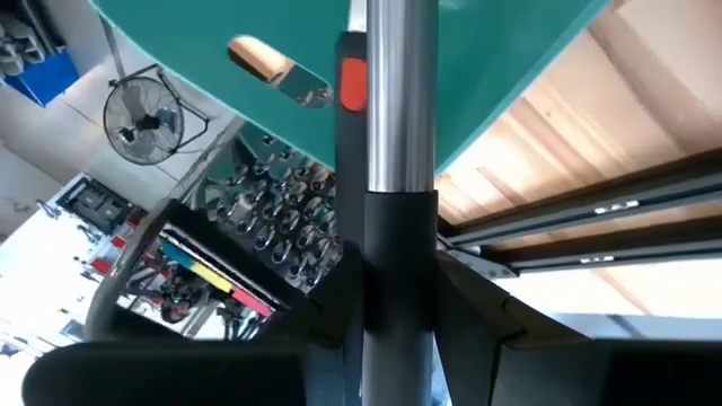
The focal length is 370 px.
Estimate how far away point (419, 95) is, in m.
0.088
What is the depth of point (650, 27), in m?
0.171
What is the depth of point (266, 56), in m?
0.333
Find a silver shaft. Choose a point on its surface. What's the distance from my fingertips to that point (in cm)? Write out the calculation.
Where the fingertips would meet: pixel (397, 270), depth ≈ 11.0 cm
Silver shaft: pixel (402, 23), depth ≈ 8.5 cm
Forward = object depth - fingertip depth = 8.5 - 11.0 = -2.5 cm
Right of the fingertips ≈ -0.1 cm
Down from the fingertips ≈ -6.2 cm
Straight-line distance = sqrt(forward^2 + right^2 + down^2) = sqrt((-2.5)^2 + (-0.1)^2 + (-6.2)^2) = 6.7 cm
